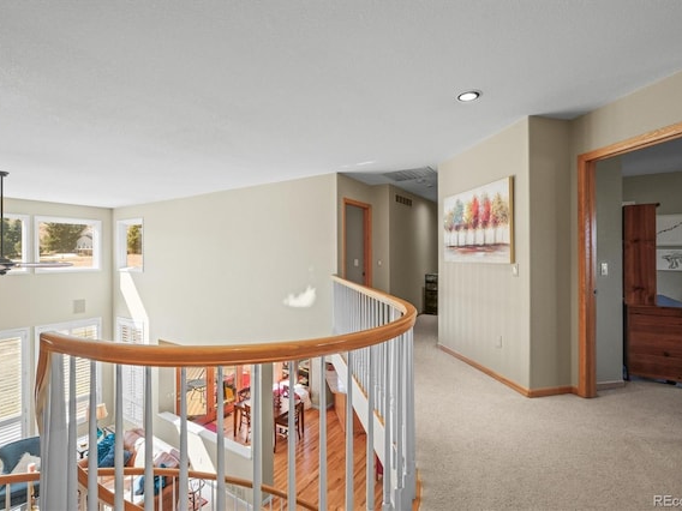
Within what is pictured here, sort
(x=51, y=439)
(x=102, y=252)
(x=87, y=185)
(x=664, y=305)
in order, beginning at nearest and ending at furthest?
1. (x=51, y=439)
2. (x=664, y=305)
3. (x=87, y=185)
4. (x=102, y=252)

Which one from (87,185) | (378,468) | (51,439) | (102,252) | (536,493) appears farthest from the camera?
(102,252)

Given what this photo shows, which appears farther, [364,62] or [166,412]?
[166,412]

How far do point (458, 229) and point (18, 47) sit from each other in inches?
154

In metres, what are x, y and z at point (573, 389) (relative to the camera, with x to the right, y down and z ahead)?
(2.01, 1.15, 3.02)

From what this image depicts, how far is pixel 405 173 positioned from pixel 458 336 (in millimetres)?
2563

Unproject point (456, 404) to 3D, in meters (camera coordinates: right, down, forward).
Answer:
(0.94, 1.21, 2.85)

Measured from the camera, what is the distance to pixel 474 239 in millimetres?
3783

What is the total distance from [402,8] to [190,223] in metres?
6.21

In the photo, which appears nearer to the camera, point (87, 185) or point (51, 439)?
point (51, 439)

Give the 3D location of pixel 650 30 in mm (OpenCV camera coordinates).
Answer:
(1637, -1192, 1840)

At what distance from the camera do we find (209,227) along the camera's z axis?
664cm

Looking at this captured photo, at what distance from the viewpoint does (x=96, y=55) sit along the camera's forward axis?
2.05 m

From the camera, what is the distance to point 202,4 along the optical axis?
5.37ft

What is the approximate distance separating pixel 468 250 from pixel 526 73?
6.48 ft

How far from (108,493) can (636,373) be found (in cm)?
435

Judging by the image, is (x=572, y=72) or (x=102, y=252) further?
(x=102, y=252)

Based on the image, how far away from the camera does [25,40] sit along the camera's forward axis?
1.90m

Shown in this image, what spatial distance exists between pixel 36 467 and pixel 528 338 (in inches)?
293

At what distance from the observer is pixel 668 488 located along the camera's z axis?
177cm

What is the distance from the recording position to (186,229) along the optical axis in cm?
700

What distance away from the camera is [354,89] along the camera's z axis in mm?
2506

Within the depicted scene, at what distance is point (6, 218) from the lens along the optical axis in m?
6.80
